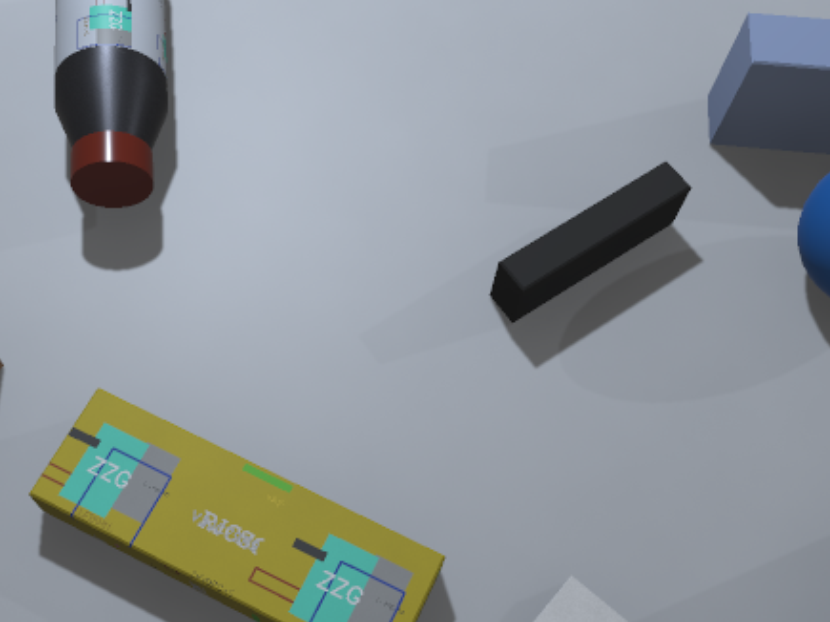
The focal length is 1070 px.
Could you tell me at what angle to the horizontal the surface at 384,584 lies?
0°

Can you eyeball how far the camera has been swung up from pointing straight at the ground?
28°

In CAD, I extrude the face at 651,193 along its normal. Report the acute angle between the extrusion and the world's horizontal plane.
89°

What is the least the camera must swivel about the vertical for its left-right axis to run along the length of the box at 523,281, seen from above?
36°

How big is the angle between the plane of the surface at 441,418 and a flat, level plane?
0°

